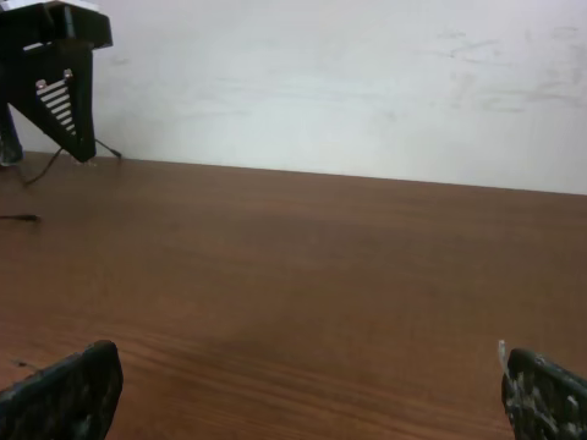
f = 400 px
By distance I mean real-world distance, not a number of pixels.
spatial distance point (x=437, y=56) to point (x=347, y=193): 22.0 cm
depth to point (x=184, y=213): 55.4 cm
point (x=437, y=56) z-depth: 51.6 cm
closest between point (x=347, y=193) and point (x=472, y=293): Point (x=472, y=293)
